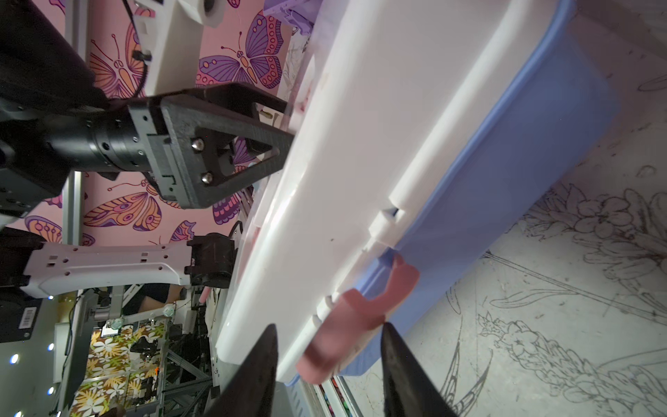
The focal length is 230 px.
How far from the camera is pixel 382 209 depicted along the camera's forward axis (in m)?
0.108

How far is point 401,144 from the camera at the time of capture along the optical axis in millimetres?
90

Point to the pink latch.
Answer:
(346, 325)

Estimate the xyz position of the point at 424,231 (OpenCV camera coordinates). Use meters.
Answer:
(0.049, 0.013, 0.118)

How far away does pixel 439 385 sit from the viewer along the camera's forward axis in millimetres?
192

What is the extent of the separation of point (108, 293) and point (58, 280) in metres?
0.615

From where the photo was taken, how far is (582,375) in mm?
131

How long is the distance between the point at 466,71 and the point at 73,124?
0.850 ft

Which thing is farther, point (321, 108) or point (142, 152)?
point (142, 152)

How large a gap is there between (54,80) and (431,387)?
25.6cm

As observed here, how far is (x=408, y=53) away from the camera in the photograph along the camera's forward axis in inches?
2.84

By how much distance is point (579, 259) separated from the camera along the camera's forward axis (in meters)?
0.136

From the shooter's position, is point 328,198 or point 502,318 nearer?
point 328,198

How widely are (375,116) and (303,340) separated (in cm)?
13.6

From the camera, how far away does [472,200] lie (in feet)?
0.365

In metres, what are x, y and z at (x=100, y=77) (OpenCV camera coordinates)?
(-0.493, -0.257, 0.508)

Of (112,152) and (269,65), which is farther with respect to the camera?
(269,65)

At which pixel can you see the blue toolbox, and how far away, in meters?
(505, 162), 0.100 meters

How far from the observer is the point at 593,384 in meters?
0.127
